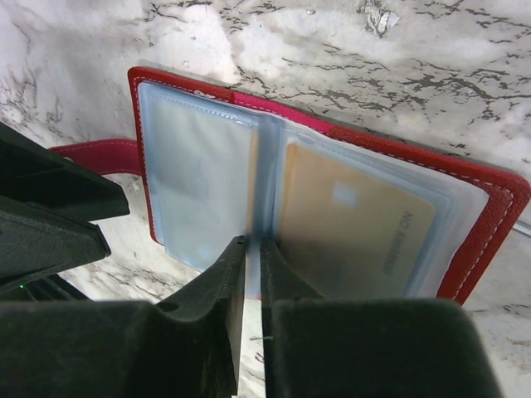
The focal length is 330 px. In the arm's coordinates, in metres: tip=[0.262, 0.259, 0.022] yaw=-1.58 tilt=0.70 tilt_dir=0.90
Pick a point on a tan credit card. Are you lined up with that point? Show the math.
Tan credit card: pixel (353, 231)
Spot straight below the gripper: (265, 235)
Gap right in the image ≈ 0.045 m
Gap up in the image ≈ 0.023 m
Image right, in the arm's axes = (cos(yaw), sin(yaw)) = (cos(-1.58), sin(-1.58)) = (-0.009, -1.000)
Image up, in the arm's axes = (-sin(yaw), cos(yaw)) = (1.000, -0.009)
Move = gap right × image right + gap up × image up = 0.045 × (-0.009, -1.000) + 0.023 × (1.000, -0.009) = (0.023, -0.045) m
Target = tip + move = (0.262, 0.259) + (0.023, -0.045) = (0.285, 0.214) m
Distance to move = √(0.023² + (-0.045)²) = 0.051 m
Lined up (within 0.02 m)? 0.051 ≥ 0.02, so no
